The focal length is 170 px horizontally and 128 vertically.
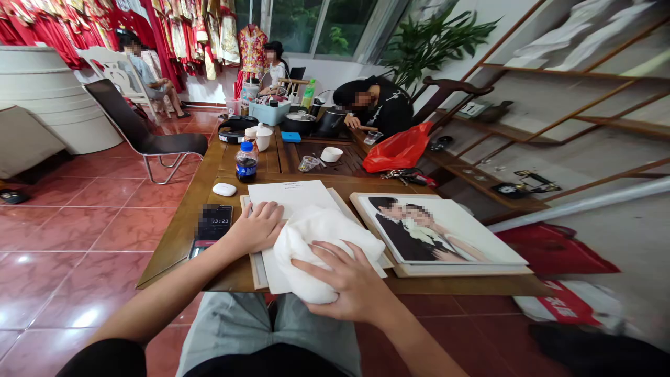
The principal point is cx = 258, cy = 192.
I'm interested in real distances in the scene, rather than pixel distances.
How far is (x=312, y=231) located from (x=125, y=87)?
9.665ft

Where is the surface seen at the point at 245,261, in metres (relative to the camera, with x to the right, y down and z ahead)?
(-0.026, 0.182, 0.335)

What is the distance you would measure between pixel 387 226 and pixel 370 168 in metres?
0.420

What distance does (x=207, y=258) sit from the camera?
263 mm

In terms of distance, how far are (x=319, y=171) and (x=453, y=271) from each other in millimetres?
490

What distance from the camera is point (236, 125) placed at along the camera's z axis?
828 mm

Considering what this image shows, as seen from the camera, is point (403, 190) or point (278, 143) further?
point (278, 143)

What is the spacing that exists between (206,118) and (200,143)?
2.643 m

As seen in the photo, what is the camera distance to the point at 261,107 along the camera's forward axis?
85.2cm

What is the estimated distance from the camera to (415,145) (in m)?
0.587

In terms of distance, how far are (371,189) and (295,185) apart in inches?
11.60

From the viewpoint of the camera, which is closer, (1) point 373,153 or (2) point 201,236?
(2) point 201,236

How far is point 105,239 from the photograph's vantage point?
1.116m

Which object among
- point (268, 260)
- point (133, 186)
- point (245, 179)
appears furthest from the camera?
point (133, 186)

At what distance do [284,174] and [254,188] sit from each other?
7.42 inches

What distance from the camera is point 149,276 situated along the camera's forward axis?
0.299 m

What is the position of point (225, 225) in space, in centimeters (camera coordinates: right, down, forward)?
(-7.6, 9.9, 38.5)

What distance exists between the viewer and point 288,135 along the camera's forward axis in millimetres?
845

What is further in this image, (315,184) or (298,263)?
(315,184)

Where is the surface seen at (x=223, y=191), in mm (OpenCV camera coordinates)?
(-96, -6, 462)

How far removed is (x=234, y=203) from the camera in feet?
1.463

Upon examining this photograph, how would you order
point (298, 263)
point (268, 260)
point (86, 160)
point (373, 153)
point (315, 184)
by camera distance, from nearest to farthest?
1. point (298, 263)
2. point (268, 260)
3. point (315, 184)
4. point (373, 153)
5. point (86, 160)

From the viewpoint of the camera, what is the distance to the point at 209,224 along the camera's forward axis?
38.3cm
